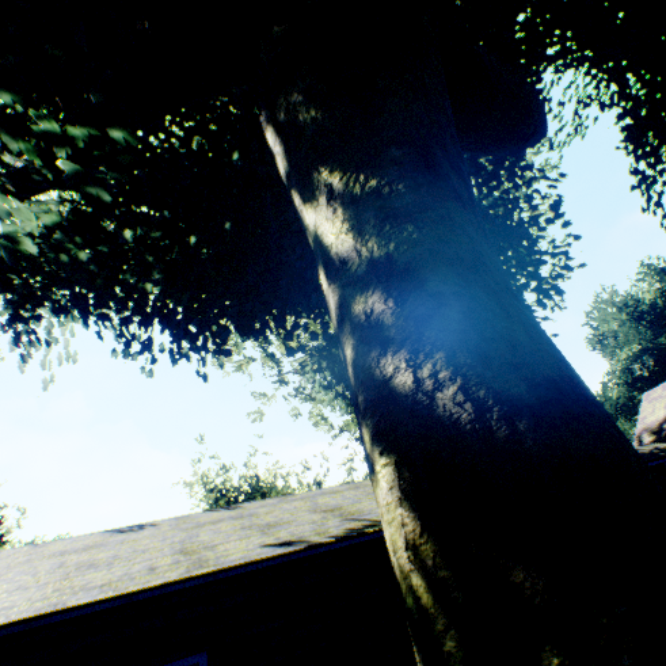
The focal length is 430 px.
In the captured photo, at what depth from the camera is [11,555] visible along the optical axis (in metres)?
9.75

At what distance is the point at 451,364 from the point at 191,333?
10391 mm

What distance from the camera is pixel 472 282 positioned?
2403mm

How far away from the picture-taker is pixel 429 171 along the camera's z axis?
3.00 m

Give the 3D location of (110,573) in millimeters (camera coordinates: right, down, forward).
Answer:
(-3295, 3598, 6661)

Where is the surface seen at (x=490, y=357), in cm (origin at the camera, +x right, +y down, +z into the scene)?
(79, 12, 209)

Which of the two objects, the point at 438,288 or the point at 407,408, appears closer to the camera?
the point at 407,408

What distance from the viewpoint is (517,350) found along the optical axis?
84.2 inches

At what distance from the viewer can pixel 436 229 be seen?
8.60 feet

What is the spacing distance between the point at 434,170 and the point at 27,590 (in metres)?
7.71

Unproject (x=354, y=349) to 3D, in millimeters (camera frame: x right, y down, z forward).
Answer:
(143, 97, 2607)

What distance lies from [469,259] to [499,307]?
385mm

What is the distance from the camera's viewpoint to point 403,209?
8.95 feet

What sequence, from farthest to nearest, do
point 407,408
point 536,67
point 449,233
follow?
point 536,67
point 449,233
point 407,408

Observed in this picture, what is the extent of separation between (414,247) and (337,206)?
30.8 inches

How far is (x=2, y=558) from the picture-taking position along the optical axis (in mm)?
9584

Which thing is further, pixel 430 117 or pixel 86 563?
pixel 86 563

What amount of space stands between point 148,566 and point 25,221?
5.96 m

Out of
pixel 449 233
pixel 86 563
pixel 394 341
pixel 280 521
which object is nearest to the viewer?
pixel 394 341

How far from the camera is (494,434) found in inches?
73.4

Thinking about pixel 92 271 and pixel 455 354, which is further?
pixel 92 271

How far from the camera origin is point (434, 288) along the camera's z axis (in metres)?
2.35

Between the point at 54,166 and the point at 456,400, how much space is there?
8975 mm
